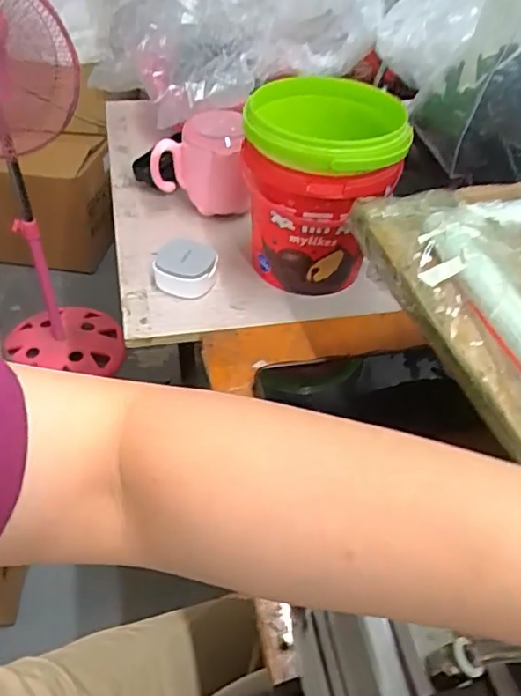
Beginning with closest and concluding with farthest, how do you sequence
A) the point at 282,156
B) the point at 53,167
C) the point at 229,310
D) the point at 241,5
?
the point at 282,156 < the point at 229,310 < the point at 241,5 < the point at 53,167

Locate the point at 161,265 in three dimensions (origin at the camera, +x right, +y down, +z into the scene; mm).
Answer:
(-89, -74, 517)

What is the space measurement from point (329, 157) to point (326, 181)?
0.023m

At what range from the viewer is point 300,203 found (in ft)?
1.512

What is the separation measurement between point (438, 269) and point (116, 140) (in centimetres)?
54.2

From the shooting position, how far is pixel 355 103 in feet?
1.664

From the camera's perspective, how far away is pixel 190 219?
61.1cm

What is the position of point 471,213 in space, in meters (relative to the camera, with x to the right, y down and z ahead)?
(0.132, -0.084, 0.362)

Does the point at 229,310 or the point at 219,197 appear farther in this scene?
the point at 219,197

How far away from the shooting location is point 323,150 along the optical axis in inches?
16.54

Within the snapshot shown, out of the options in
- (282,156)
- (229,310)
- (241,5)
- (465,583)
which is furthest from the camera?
(241,5)

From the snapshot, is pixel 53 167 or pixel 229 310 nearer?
pixel 229 310

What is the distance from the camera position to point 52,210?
1623mm

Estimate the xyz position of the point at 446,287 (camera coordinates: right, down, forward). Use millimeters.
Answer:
(106, -35, 329)

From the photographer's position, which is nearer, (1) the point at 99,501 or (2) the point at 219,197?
(1) the point at 99,501

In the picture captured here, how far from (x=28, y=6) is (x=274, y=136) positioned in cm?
64.6

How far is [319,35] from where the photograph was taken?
70.9 cm

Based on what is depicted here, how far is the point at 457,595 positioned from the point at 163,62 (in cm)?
57.9

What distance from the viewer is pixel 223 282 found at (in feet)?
1.786

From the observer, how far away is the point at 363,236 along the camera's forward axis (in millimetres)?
388

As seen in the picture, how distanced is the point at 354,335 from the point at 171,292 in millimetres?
170

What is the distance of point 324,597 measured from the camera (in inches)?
7.53

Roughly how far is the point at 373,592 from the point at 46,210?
1648mm
